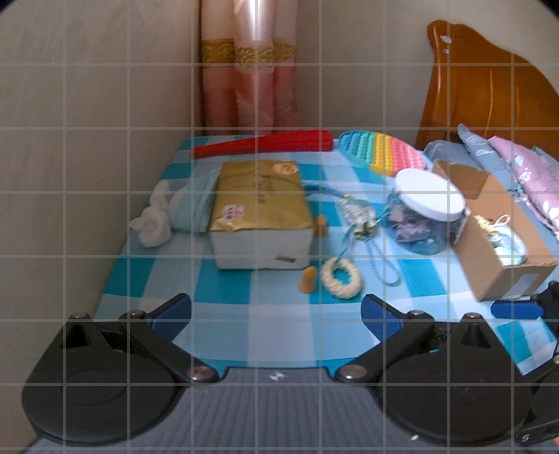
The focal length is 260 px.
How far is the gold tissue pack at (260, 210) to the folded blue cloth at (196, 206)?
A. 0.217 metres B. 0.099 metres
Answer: B.
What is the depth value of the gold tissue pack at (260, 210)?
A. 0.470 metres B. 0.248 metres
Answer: B.
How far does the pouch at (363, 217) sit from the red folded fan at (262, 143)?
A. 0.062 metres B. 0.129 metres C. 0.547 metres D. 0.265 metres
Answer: D.
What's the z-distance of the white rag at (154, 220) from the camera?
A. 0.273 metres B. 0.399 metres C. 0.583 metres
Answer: A.
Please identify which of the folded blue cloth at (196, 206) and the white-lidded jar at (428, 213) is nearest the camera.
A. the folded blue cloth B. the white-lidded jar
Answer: B.
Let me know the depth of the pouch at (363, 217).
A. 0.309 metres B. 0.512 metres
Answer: A.
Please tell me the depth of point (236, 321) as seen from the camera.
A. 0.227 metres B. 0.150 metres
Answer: A.
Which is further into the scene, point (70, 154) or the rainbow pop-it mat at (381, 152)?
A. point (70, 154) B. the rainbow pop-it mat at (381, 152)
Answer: B.
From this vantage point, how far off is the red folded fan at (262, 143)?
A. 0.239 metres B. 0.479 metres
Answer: B.
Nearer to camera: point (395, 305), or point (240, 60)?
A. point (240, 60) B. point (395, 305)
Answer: B.
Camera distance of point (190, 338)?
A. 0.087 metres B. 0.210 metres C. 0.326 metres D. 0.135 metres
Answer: B.
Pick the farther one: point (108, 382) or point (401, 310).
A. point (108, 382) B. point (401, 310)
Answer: B.
